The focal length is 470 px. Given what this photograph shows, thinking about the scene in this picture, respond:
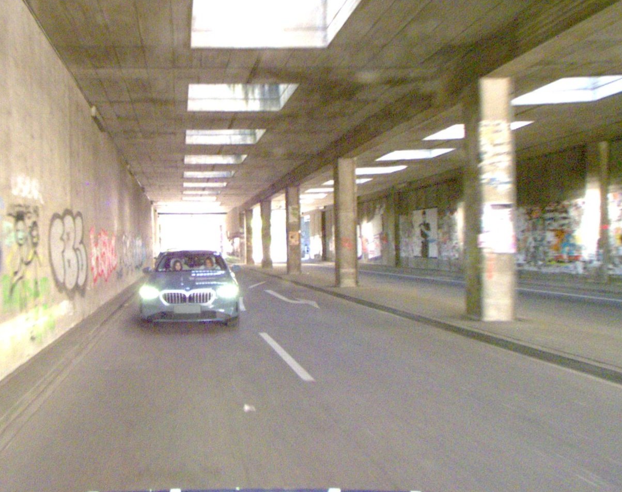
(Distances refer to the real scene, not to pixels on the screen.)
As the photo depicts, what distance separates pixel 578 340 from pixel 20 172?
8.22 metres

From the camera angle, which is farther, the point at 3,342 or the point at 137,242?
the point at 137,242

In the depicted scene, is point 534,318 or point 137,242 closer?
point 534,318

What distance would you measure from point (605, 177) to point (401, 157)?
6.32 m

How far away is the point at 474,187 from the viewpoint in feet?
29.7

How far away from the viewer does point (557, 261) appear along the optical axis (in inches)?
789

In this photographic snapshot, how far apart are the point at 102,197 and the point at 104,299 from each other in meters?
2.76

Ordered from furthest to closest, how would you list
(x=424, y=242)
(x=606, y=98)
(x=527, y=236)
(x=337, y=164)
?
(x=424, y=242)
(x=527, y=236)
(x=337, y=164)
(x=606, y=98)

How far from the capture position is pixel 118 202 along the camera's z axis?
583 inches

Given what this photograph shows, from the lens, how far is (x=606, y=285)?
18025 mm

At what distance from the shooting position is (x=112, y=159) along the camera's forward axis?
13.7 m

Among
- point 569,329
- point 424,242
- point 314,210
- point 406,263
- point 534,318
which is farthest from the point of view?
point 314,210

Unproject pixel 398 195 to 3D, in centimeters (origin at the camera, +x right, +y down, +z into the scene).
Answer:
(466, -309, 3162)

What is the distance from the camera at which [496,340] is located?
26.3 feet

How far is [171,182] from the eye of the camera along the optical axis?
76.2 ft

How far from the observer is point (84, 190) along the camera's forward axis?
30.6 ft

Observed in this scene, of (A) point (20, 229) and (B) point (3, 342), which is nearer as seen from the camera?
(B) point (3, 342)

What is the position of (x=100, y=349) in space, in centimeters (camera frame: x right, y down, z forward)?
(-356, 175, 729)

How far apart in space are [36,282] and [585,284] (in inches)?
685

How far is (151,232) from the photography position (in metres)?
30.5

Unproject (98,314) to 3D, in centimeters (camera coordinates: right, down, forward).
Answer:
(-510, 166, 1033)

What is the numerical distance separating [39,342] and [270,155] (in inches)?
490

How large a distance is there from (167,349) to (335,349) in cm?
266
